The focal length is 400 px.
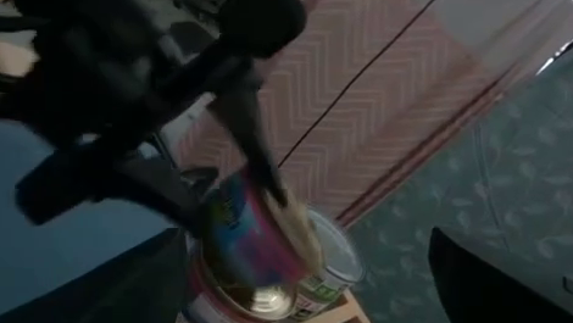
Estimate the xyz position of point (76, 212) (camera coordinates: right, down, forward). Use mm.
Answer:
(-260, 63, 478)

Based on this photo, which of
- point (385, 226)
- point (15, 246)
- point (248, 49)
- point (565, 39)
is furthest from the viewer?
point (385, 226)

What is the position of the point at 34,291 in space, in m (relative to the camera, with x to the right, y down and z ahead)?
(-0.249, 0.129, 0.376)

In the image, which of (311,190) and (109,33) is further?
(311,190)

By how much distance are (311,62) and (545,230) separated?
3.664 feet

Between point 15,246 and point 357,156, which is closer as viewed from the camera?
point 15,246

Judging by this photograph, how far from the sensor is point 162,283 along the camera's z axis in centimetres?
8.6

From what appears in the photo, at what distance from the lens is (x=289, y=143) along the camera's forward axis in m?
1.827

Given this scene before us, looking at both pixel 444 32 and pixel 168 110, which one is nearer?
pixel 168 110

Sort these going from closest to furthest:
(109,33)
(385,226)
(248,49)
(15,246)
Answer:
(109,33) → (248,49) → (15,246) → (385,226)

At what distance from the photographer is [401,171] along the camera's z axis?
5.972ft

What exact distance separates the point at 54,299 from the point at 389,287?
1898mm

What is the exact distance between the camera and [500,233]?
1603mm

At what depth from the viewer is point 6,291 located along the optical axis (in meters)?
0.358

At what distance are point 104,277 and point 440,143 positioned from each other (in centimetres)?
181.9

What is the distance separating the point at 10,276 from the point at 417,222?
165.7 centimetres

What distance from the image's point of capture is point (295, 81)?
5.644 ft

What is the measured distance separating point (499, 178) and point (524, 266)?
1.751 m

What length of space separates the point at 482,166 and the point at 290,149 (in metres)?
0.810

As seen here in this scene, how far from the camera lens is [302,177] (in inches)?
74.33

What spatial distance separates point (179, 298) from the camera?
0.328 feet

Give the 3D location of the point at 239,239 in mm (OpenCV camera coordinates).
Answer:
(-28, 46, 232)

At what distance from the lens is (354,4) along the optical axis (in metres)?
1.571
